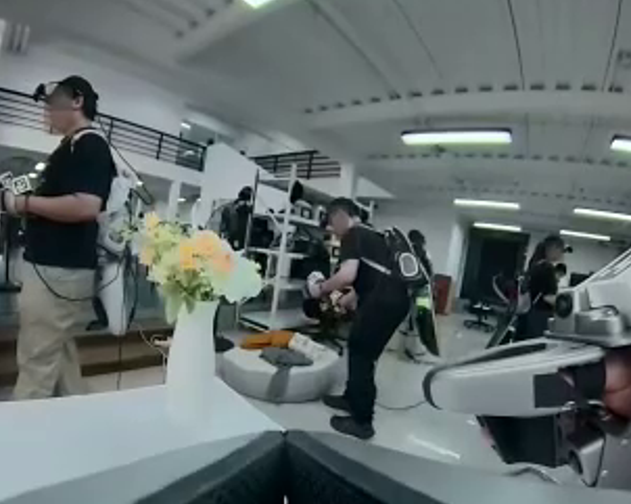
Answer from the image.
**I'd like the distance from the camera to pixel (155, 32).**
Maybe 2.385m.

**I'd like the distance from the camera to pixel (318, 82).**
Maybe 3.325m.

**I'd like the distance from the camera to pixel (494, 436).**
Maybe 0.188m.

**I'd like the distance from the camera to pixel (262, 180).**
Maybe 3.824m.

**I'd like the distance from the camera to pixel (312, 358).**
Maybe 2.372m.

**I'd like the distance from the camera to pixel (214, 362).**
Maybe 0.549m.

